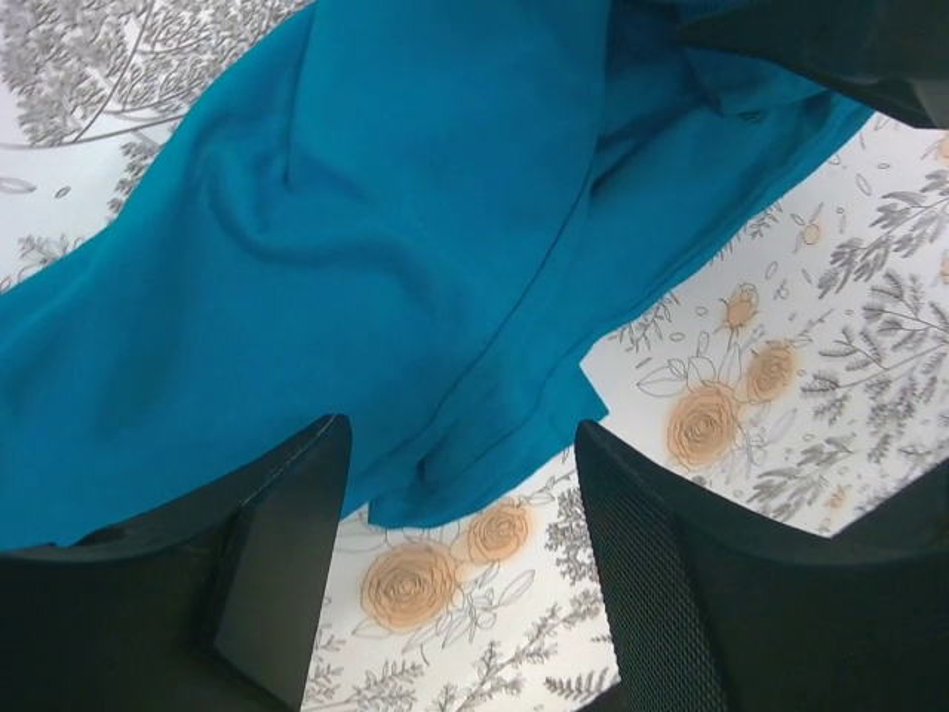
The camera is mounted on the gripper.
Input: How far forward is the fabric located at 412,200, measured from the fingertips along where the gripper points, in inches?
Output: 2.3 in
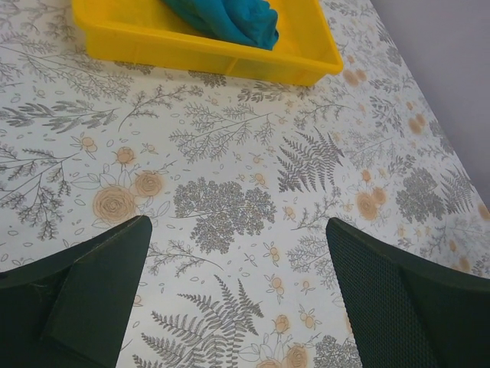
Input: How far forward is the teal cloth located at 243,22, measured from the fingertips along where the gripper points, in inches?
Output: 12.3 in
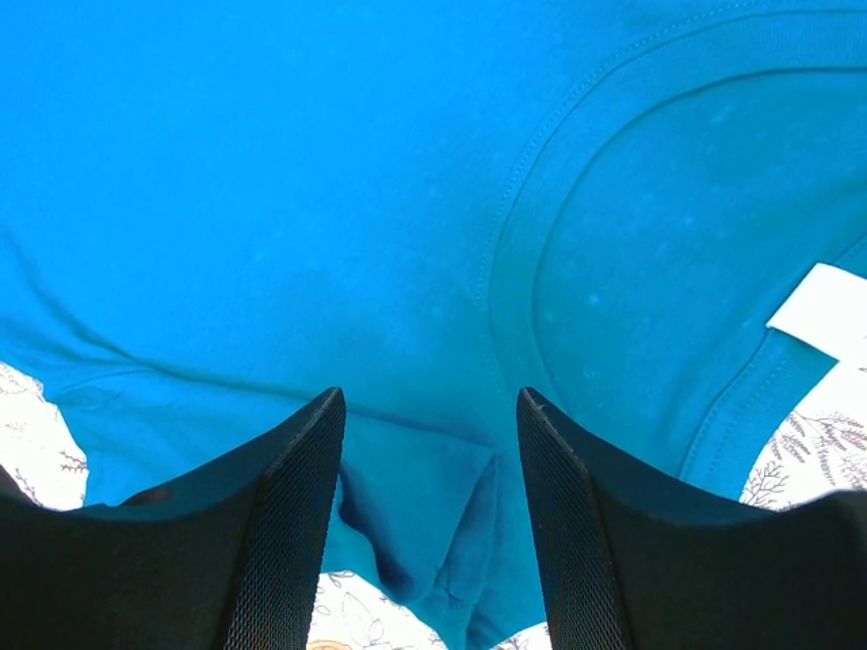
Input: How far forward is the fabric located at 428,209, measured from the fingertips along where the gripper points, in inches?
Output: 3.1 in
